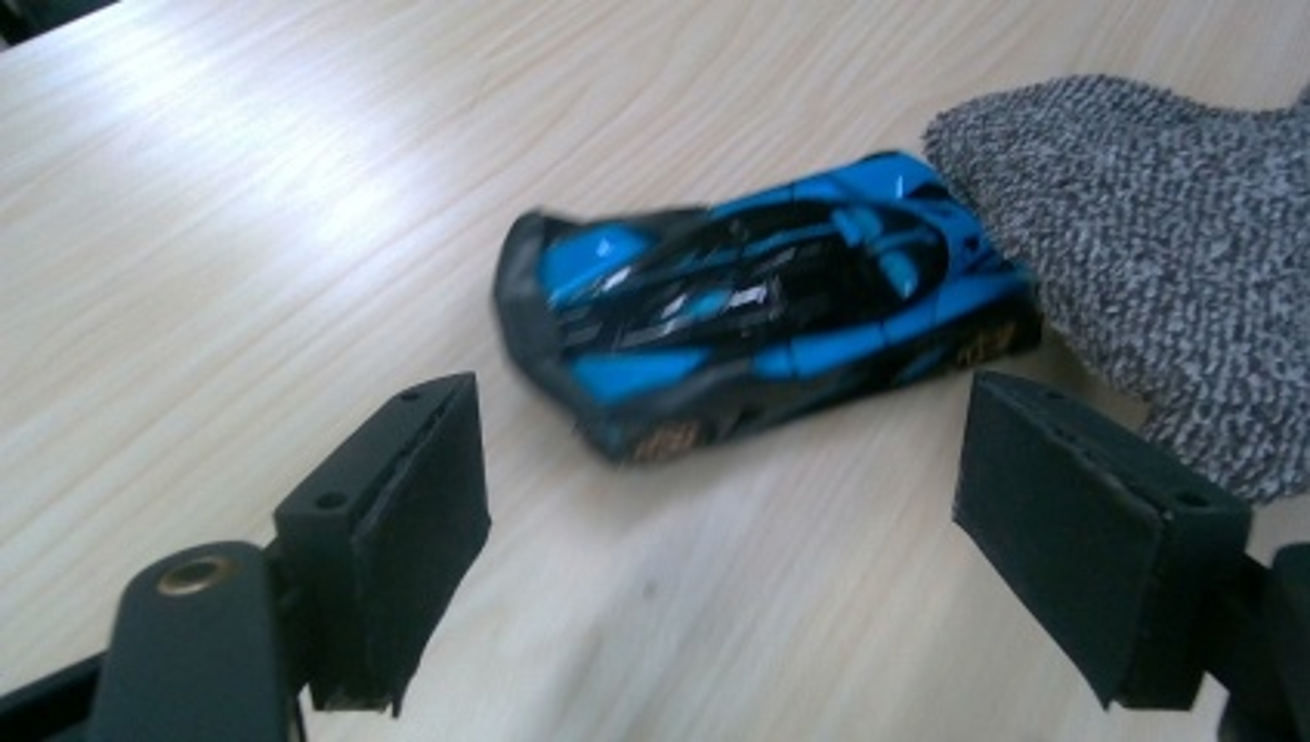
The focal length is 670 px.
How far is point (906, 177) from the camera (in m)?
0.196
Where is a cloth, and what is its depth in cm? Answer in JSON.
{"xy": [1141, 217], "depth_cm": 12.7}
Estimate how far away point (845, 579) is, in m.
0.158
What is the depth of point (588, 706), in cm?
14.4
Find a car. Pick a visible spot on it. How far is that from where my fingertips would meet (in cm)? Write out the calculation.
Where the fingertips would meet: at (712, 415), depth ≈ 11.4 cm
Car: at (764, 316), depth ≈ 16.4 cm
Forward = object depth − fingertip depth = 16.4 − 11.4 = 5.0 cm
Right of the fingertips ≈ 1.7 cm
Down from the fingertips ≈ -2.1 cm
Total distance = √(forward² + right² + down²) = √(5.0² + 1.7² + (-2.1)²) = 5.7 cm
